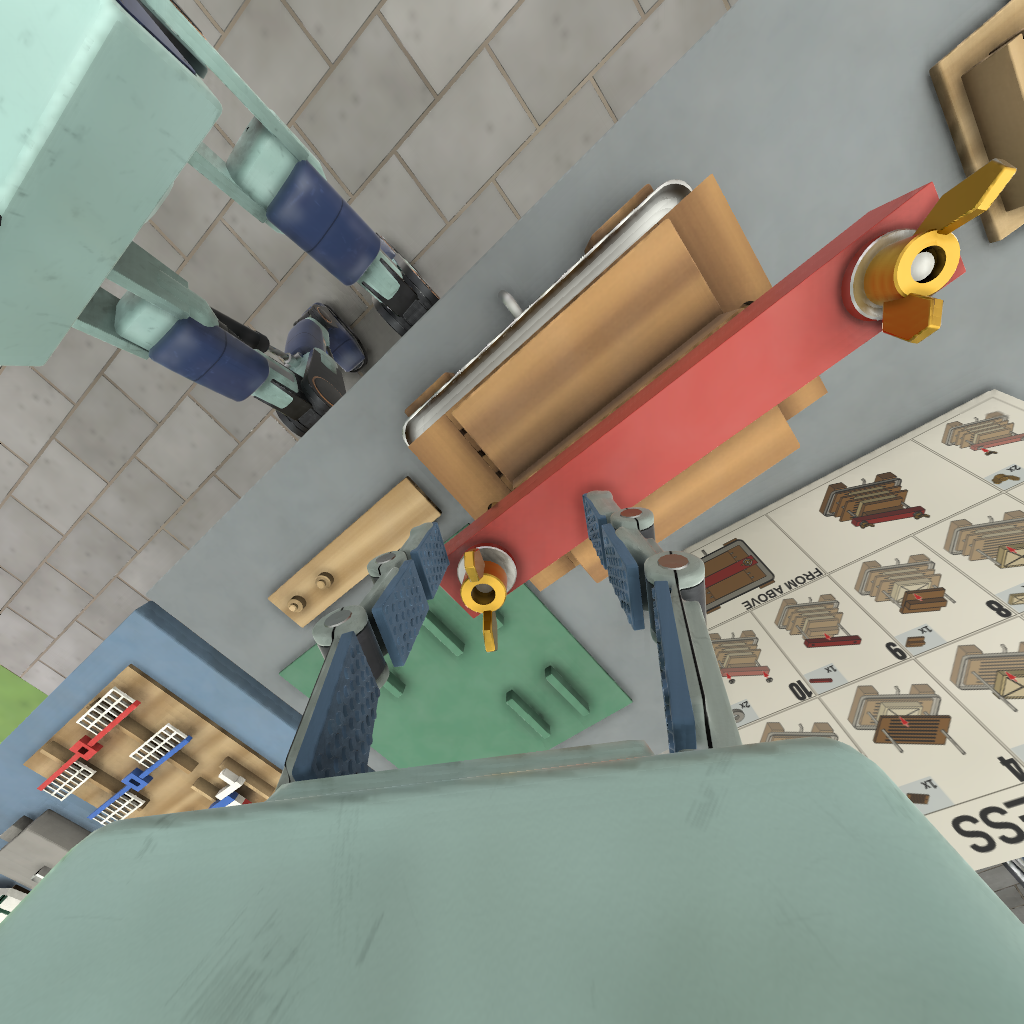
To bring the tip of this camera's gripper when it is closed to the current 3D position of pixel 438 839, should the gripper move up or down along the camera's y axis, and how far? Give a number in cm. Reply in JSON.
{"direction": "down", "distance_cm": 1.7}

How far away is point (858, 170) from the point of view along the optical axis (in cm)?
33.5

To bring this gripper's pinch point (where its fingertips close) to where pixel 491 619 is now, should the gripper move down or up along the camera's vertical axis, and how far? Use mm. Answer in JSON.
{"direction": "down", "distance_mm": 39}

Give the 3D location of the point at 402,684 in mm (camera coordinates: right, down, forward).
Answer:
(-156, 246, 533)

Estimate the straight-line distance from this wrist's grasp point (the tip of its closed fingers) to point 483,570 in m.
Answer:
0.029

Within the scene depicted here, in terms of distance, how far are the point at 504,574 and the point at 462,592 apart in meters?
0.024

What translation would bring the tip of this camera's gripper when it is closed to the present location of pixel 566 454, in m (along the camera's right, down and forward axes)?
(0.031, -0.048, 0.042)

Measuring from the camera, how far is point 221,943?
0.109 ft

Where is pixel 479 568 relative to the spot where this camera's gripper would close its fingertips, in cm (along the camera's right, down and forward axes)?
(-1.6, 1.2, 1.1)

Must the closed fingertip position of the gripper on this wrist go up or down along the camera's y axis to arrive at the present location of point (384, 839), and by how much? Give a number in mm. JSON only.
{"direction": "down", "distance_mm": 18}

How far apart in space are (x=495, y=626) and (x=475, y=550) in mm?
47

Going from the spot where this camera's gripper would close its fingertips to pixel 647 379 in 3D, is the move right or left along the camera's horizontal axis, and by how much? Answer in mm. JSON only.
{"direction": "right", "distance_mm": 78}

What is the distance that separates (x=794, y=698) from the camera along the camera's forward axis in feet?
1.111

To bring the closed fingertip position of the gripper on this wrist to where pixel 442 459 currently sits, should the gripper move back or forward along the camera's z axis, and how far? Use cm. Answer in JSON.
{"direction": "forward", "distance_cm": 12.9}

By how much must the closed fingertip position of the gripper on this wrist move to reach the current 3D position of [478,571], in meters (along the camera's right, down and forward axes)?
(-0.016, 0.013, 0.008)

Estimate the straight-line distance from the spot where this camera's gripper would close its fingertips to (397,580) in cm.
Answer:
5.5

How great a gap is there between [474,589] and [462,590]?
0.012 meters

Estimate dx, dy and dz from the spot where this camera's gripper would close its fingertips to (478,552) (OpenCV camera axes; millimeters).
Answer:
(-17, 4, 16)

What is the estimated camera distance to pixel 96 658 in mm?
568

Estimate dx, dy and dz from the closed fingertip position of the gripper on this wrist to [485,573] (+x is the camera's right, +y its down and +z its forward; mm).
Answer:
(-14, 15, 19)
